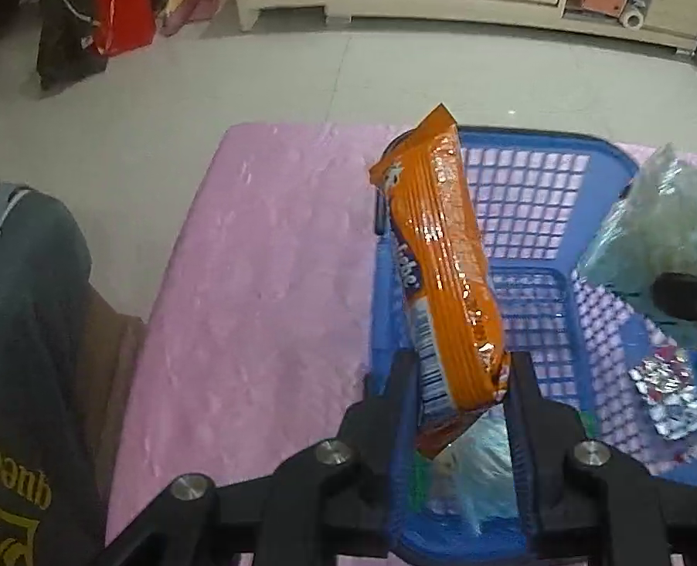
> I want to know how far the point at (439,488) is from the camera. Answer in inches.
around 11.5 in
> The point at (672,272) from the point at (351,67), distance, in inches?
around 52.7 in
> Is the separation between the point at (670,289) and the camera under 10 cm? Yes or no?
no
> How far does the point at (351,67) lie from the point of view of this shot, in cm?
around 131.6 cm
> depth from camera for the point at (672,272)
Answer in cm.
around 14.4 cm
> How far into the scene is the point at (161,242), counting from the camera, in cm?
around 102.3 cm
